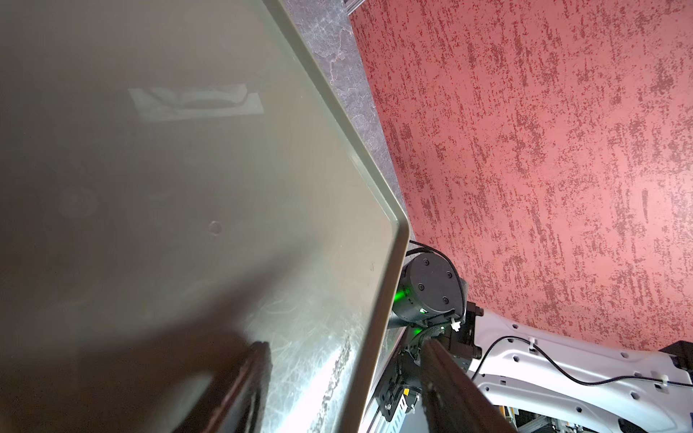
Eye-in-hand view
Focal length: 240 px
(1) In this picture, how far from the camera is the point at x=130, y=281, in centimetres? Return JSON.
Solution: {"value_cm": 7.0}
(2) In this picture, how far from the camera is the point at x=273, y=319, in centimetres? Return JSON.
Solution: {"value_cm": 10.5}
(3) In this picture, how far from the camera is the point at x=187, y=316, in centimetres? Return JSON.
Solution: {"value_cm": 8.0}
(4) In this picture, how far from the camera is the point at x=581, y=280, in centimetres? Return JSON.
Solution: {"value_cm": 56.1}
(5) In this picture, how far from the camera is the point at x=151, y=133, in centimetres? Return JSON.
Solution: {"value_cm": 7.7}
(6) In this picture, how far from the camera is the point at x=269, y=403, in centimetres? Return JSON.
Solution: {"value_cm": 9.9}
